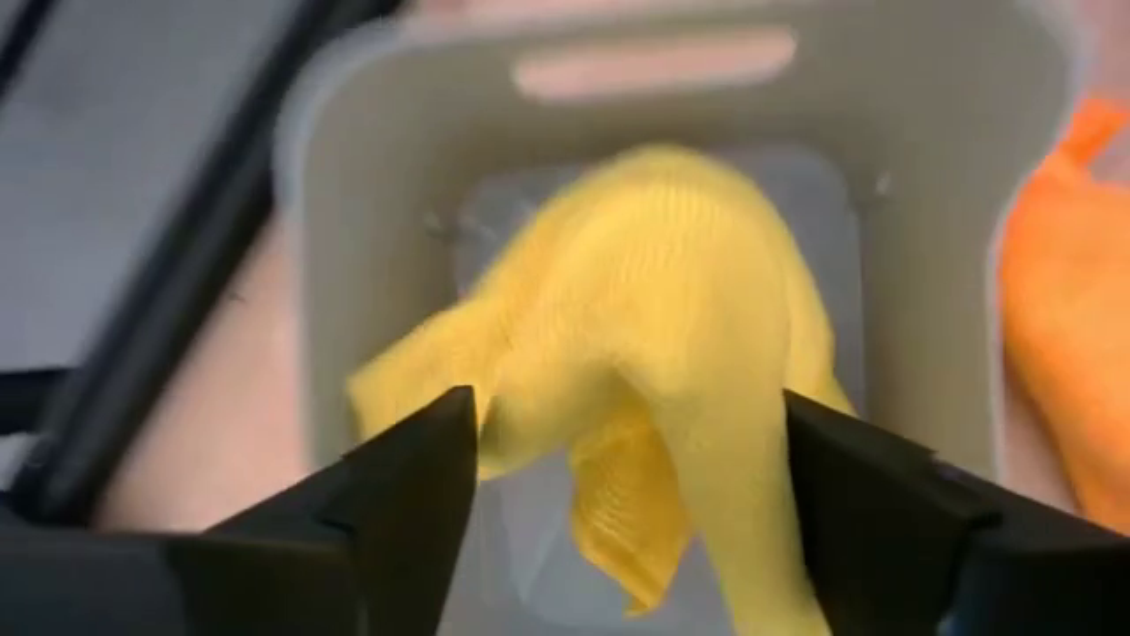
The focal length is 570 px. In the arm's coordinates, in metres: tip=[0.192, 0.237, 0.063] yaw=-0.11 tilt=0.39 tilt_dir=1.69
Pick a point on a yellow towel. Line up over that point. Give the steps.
Yellow towel: at (654, 336)
Where the gripper would land: (622, 422)
Error right in the image ≈ 0.005 m
Error up in the image ≈ 0.017 m
Image right, in the arm's axes = (cos(yaw), sin(yaw)) = (cos(-0.11), sin(-0.11)) = (0.994, -0.110)
Image up, in the arm's axes = (-sin(yaw), cos(yaw)) = (0.110, 0.994)
Move = error right × image right + error up × image up = 0.005 × (0.994, -0.110) + 0.017 × (0.110, 0.994) = (0.007, 0.016) m
New position = tip + move = (0.192, 0.237) + (0.007, 0.016) = (0.199, 0.253) m
Distance to move = √(0.007² + 0.016²) = 0.017 m
Lined up already (within 0.02 m)? 0.017 < 0.02, so yes
